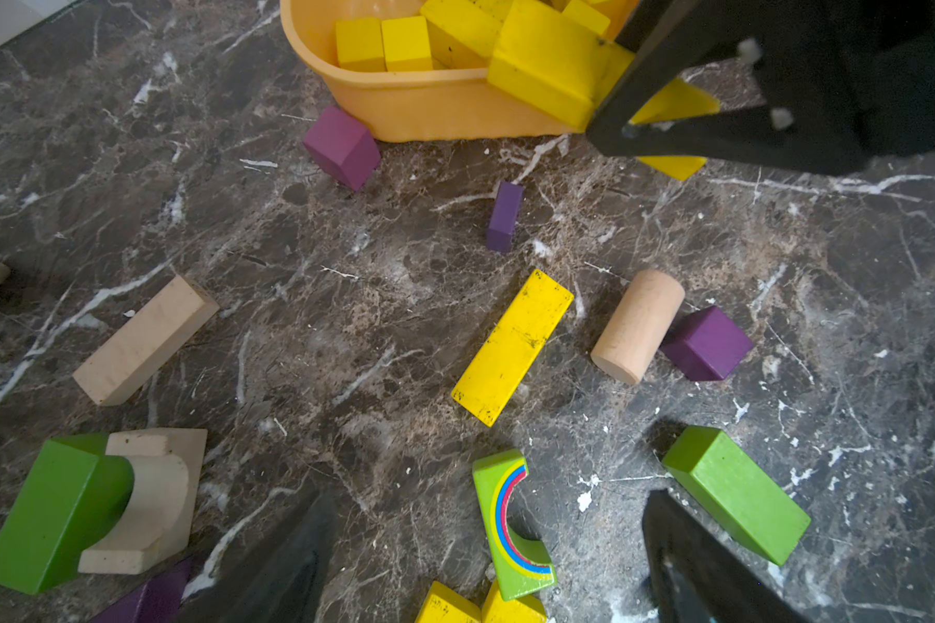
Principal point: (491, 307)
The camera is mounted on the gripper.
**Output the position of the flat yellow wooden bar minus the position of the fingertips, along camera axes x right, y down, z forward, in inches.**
[0.6, -1.1, 4.4]

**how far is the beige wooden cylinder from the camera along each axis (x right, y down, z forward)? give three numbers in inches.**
[3.3, 0.3, 7.7]

